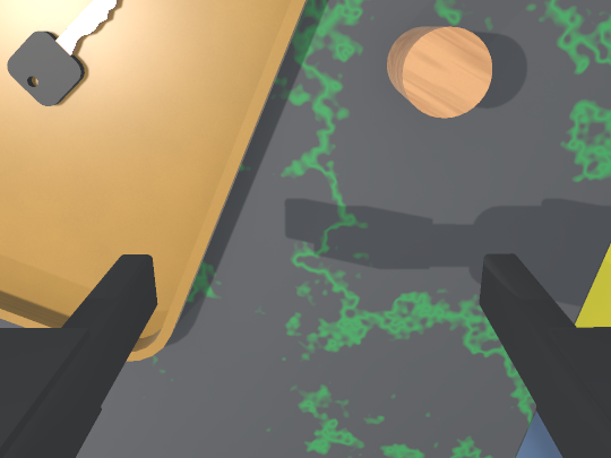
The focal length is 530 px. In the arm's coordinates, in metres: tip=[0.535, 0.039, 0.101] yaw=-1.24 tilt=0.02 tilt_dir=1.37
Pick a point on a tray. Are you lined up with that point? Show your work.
Tray: at (127, 105)
Where the gripper would land: (320, 199)
Offset right in the picture ≈ -0.074 m
Offset up in the picture ≈ 0.038 m
Picture right, in the arm's axes = (cos(yaw), sin(yaw)) = (cos(-1.24), sin(-1.24)) = (0.325, -0.946)
Picture up, in the arm's axes = (-sin(yaw), cos(yaw)) = (0.946, 0.325)
Move = offset right × picture right + offset up × picture up = -0.074 × (0.325, -0.946) + 0.038 × (0.946, 0.325) = (0.012, 0.082) m
Target = tip + move = (0.535, 0.039) + (0.012, 0.082) = (0.547, 0.121) m
Distance to move = √(0.012² + 0.082²) = 0.083 m
Lined up (within 0.02 m)? 0.083 ≥ 0.02, so no
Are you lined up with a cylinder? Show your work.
Cylinder: at (440, 69)
Where the gripper would land: (320, 199)
Offset right in the picture ≈ 0.036 m
Offset up in the picture ≈ 0.054 m
Picture right, in the arm's axes = (cos(yaw), sin(yaw)) = (cos(-1.24), sin(-1.24)) = (0.325, -0.946)
Picture up, in the arm's axes = (-sin(yaw), cos(yaw)) = (0.946, 0.325)
Move = offset right × picture right + offset up × picture up = 0.036 × (0.325, -0.946) + 0.054 × (0.946, 0.325) = (0.063, -0.017) m
Target = tip + move = (0.535, 0.039) + (0.063, -0.017) = (0.598, 0.022) m
Distance to move = √(0.063² + (-0.017)²) = 0.065 m
Lined up (within 0.02 m)? 0.065 ≥ 0.02, so no
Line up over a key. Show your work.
Key: at (58, 54)
Where the gripper would land: (320, 199)
Offset right in the picture ≈ -0.096 m
Offset up in the picture ≈ 0.057 m
Picture right, in the arm's axes = (cos(yaw), sin(yaw)) = (cos(-1.24), sin(-1.24)) = (0.325, -0.946)
Picture up, in the arm's axes = (-sin(yaw), cos(yaw)) = (0.946, 0.325)
Move = offset right × picture right + offset up × picture up = -0.096 × (0.325, -0.946) + 0.057 × (0.946, 0.325) = (0.023, 0.109) m
Target = tip + move = (0.535, 0.039) + (0.023, 0.109) = (0.558, 0.148) m
Distance to move = √(0.023² + 0.109²) = 0.111 m
Already lined up (within 0.02 m)? 0.111 ≥ 0.02, so no
